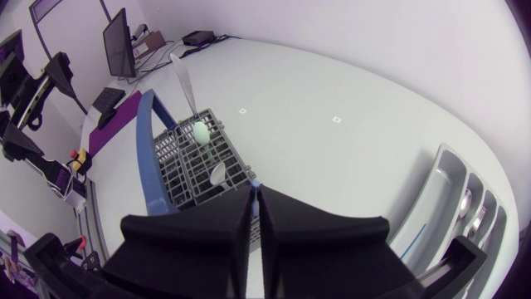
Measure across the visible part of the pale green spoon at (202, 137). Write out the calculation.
True size ≈ 5.6 cm
Opposite edges: (196, 122), (211, 159)
Apparent size = √((211 − 196)² + (159 − 122)²) = 40 px
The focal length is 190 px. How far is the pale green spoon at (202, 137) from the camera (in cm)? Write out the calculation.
Depth = focal length × true size ÷ apparent size = 190 × 5.6 ÷ 40 = 26.6 cm
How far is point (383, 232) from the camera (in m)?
0.038
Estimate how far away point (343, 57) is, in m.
0.559
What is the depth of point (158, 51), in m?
1.183
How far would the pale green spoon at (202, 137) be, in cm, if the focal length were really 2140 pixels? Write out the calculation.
Depth = focal length × true size ÷ apparent size = 2140 × 5.6 ÷ 40 = 299.6 cm
